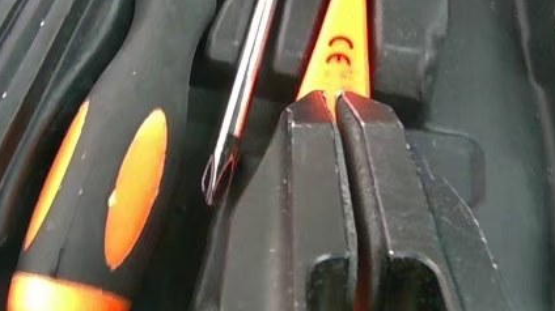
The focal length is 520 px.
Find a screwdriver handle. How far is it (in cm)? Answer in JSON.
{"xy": [94, 230], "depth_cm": 8.9}
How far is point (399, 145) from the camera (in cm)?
7.2
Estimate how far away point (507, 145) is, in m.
0.129
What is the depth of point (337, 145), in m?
0.073
